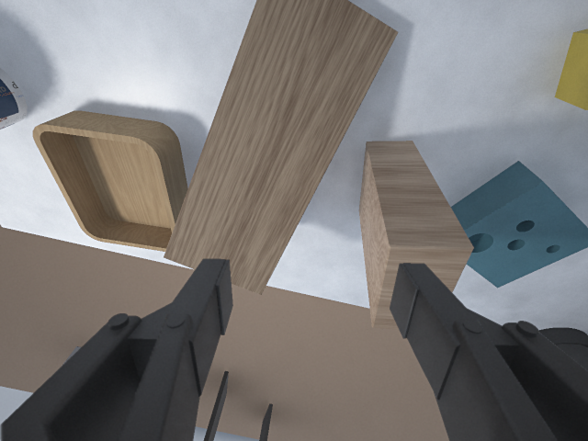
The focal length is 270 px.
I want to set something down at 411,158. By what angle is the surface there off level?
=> About 90 degrees
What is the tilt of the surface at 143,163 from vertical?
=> About 90 degrees
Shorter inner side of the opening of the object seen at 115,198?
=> About 10.3 cm
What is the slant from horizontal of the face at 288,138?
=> About 20 degrees
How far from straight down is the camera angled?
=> About 39 degrees
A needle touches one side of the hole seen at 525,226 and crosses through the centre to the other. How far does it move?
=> About 1.3 cm
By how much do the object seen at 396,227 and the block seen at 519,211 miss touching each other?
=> About 3.8 cm
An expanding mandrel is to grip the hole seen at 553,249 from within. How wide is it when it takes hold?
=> About 1.0 cm
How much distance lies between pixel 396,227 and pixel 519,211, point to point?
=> About 15.7 cm
